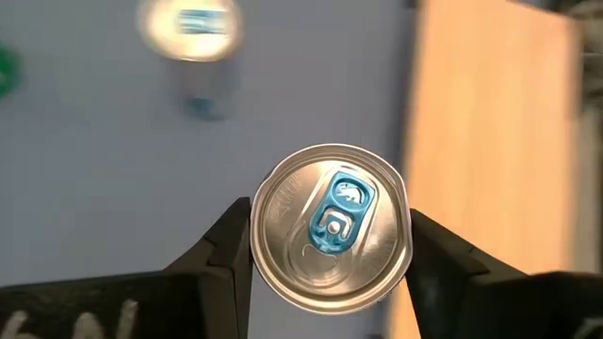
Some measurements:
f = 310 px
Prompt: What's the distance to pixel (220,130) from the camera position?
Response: About 31.3 cm from the camera.

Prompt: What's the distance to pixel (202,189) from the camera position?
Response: About 30.3 cm from the camera.

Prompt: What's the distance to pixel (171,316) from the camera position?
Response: About 4.4 cm from the camera.

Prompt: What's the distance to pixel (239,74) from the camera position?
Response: About 32.3 cm from the camera.

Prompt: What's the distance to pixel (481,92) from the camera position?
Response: About 33.5 cm from the camera.

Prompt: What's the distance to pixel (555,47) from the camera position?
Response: About 36.5 cm from the camera.

